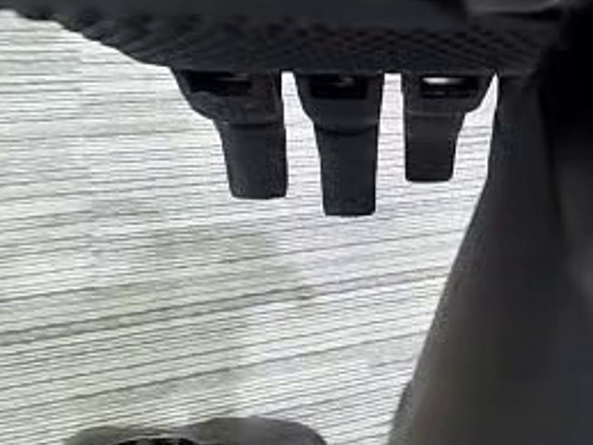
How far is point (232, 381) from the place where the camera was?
22.08 inches

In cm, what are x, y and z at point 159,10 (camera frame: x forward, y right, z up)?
(7.0, -1.3, 2.1)

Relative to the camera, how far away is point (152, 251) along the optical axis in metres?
0.565

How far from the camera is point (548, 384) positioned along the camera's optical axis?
61mm

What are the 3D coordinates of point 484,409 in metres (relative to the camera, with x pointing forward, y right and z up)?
(0.069, 0.019, -0.019)

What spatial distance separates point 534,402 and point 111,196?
20.86 inches

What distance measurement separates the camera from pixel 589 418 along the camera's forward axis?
0.195 feet

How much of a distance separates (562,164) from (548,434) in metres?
0.025

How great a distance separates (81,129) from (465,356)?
53.8cm

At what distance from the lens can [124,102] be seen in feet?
1.892

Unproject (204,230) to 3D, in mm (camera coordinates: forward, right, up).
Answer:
(572, -68, -5)

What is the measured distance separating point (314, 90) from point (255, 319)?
1.448ft

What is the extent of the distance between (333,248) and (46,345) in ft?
0.700

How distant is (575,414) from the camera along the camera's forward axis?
0.197 feet

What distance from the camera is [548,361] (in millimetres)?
60

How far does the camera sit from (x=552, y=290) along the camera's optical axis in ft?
0.190

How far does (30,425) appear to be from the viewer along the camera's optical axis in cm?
54.5

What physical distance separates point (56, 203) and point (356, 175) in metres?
0.428
